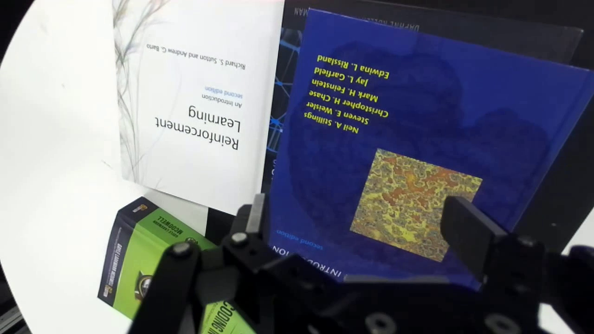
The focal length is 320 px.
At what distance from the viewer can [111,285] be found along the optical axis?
465 millimetres

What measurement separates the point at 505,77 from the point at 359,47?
0.093 meters

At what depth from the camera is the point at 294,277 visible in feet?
0.297

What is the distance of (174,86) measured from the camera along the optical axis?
12.84 inches

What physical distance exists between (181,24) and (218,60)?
49 mm

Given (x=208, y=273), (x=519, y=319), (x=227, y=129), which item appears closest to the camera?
(x=519, y=319)

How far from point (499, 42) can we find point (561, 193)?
16.0 centimetres

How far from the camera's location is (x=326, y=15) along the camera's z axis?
0.712 ft

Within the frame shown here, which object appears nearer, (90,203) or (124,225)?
(124,225)

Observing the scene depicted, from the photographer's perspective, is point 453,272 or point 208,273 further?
point 453,272

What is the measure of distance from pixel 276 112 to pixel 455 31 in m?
0.153

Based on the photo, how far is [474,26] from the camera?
225 mm

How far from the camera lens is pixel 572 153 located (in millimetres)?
274

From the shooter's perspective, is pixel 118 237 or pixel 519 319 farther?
pixel 118 237

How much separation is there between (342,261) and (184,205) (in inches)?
9.72

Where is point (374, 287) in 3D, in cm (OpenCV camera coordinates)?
(2.3, 3.4, 8.8)

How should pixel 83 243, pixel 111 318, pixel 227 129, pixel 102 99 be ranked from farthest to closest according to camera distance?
pixel 111 318
pixel 83 243
pixel 102 99
pixel 227 129

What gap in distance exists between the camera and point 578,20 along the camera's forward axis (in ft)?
0.796

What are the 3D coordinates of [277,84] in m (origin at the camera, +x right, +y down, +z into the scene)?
(-0.013, -0.073, 0.282)

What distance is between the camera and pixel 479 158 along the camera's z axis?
217 mm

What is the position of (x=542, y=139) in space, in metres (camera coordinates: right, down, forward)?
(0.160, -0.017, 0.203)

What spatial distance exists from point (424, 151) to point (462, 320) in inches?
6.51

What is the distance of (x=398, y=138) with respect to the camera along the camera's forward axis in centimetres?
22.8
